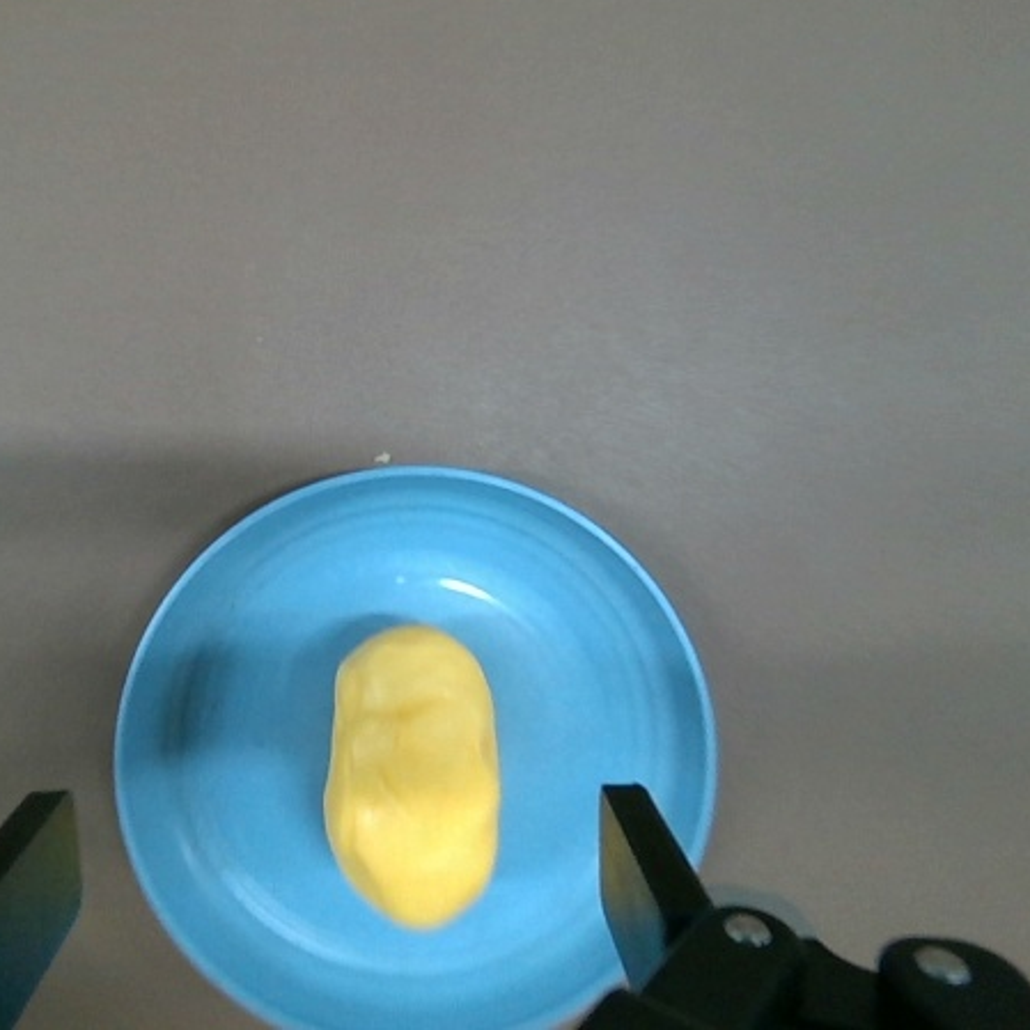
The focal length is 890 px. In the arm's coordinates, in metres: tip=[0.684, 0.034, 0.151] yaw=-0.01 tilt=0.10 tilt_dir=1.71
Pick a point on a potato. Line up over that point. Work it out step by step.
Potato: pixel (414, 776)
Spot straight below the gripper: (363, 679)
Offset right in the picture ~ 0.014 m
Offset up in the picture ~ -0.026 m
Picture right, in the arm's axes = (cos(yaw), sin(yaw)) = (cos(-0.01), sin(-0.01)) = (1.000, -0.010)
Picture up, in the arm's axes = (-sin(yaw), cos(yaw)) = (0.010, 1.000)
Move = offset right * picture right + offset up * picture up = 0.014 * (1.000, -0.010) + (-0.026) * (0.010, 1.000) = (0.014, -0.026) m
Target = tip + move = (0.684, 0.034) + (0.014, -0.026) = (0.698, 0.008) m
Length of the move = sqrt(0.014**2 + (-0.026)**2) = 0.030 m
Already lined up (within 0.02 m)? 0.030 >= 0.02, so no
